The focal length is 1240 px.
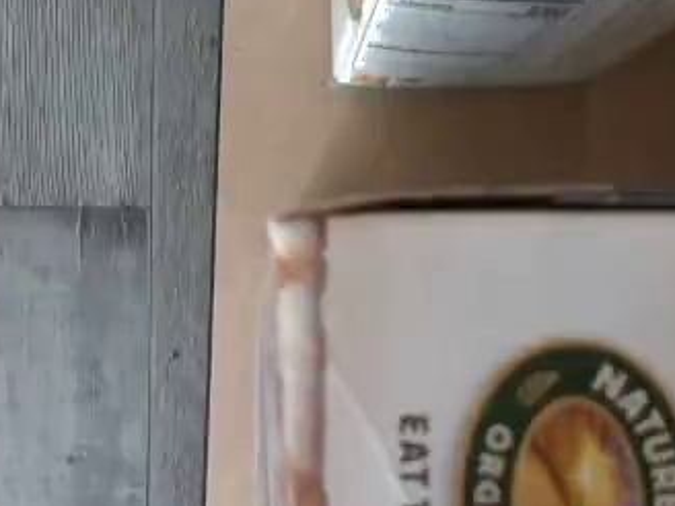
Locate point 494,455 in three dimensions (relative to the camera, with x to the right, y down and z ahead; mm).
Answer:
(14, 18, 110)

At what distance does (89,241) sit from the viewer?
1.290 ft

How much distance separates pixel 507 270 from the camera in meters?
0.112

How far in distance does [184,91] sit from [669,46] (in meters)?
0.154

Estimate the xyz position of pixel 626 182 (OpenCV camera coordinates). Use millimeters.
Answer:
(72, -18, 315)

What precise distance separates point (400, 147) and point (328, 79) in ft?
0.083

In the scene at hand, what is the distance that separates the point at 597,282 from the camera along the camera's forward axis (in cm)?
11.2

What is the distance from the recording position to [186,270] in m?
0.393

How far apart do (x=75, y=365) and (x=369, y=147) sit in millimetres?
135

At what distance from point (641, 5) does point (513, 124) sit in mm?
98

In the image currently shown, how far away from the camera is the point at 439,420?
0.111 m

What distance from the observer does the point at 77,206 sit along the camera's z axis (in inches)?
15.49

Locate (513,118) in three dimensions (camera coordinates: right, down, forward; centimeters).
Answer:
(4.4, -3.4, 31.5)

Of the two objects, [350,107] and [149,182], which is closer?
[350,107]

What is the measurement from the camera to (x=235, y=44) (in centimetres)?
31.7

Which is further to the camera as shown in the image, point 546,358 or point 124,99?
point 124,99

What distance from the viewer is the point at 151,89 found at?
15.57 inches

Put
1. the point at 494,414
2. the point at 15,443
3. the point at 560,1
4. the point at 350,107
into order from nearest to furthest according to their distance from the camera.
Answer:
the point at 494,414 < the point at 560,1 < the point at 350,107 < the point at 15,443

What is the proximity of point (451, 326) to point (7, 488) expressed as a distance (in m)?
0.309

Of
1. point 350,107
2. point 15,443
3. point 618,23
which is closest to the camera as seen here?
point 618,23

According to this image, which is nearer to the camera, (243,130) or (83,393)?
(243,130)

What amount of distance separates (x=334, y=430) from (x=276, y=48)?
218 millimetres

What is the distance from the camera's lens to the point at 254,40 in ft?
1.040
